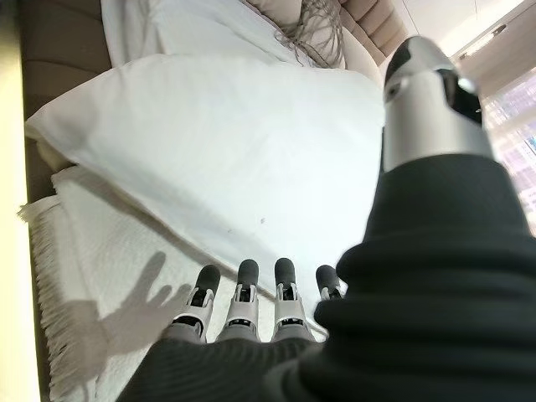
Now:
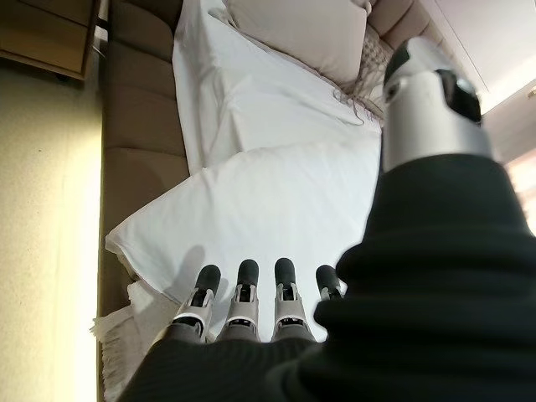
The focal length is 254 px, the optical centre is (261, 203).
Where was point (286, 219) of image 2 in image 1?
[196, 103]
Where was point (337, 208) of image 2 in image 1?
[248, 102]
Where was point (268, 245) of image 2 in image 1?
[178, 121]
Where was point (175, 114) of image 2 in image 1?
[100, 34]
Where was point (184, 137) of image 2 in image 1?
[111, 57]
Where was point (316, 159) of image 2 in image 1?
[232, 61]
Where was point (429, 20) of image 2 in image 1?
out of view
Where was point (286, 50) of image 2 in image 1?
out of view
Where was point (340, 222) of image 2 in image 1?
[249, 112]
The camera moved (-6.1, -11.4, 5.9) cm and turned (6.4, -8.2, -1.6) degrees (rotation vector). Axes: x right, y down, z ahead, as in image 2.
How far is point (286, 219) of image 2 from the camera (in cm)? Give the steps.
In image 1: (196, 103)
Lens distortion: small
With the camera's turn undone = (196, 103) rotated by (-6.4, 8.2, 1.6) degrees = (238, 135)
Disparity in y = 135 - 219 = -84 px
Pixels from centre = 135 - 203 = -68 px
Depth = (focal length × move down - pixels from centre × move ahead) / disparity = (254 × (-11.4) - (-68) × 5.9) / (-84) = (-2895.6 - (-401.2)) / (-84) = -2494.4 / (-84) = 29.7 cm
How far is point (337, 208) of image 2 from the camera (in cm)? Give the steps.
In image 1: (248, 102)
Lens distortion: small
With the camera's turn undone = (248, 102) rotated by (-6.4, 8.2, 1.6) degrees = (287, 134)
Disparity in y = 134 - 208 = -74 px
Pixels from centre = 134 - 203 = -69 px
Depth = (focal length × move down - pixels from centre × move ahead) / disparity = (254 × (-11.4) - (-69) × 5.9) / (-74) = (-2895.6 - (-407.1)) / (-74) = -2488.5 / (-74) = 33.6 cm
